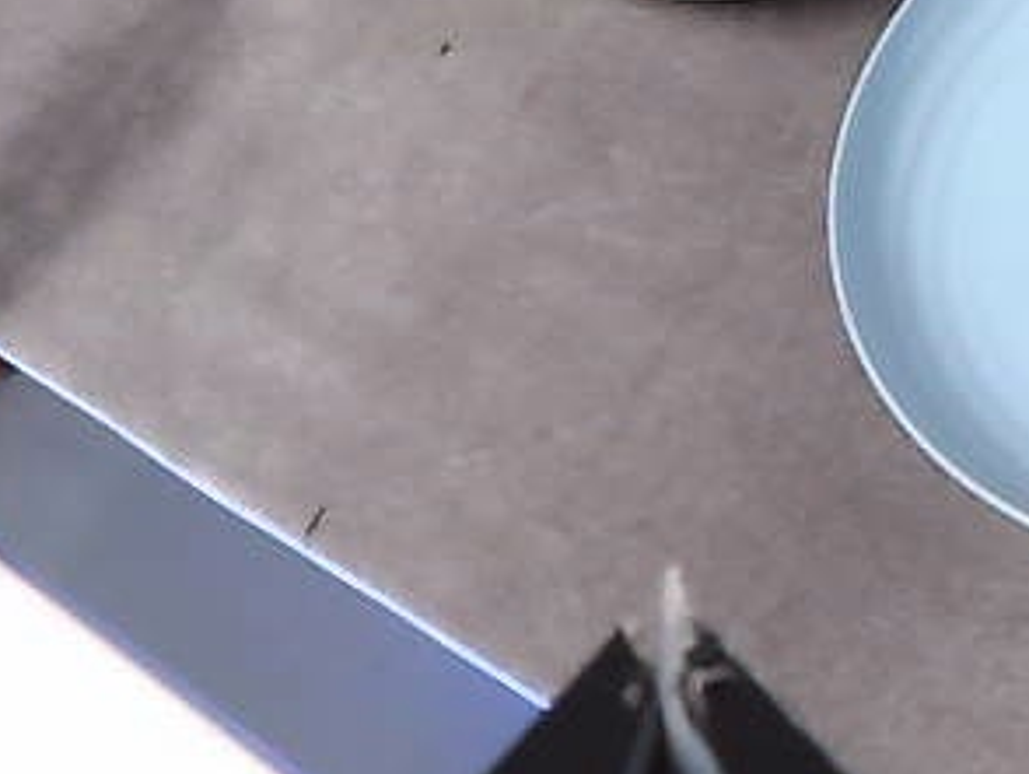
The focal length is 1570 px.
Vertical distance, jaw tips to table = 20.6 centimetres
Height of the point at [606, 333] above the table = 0.0 centimetres
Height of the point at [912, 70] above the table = 1.9 centimetres
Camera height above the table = 32.4 centimetres
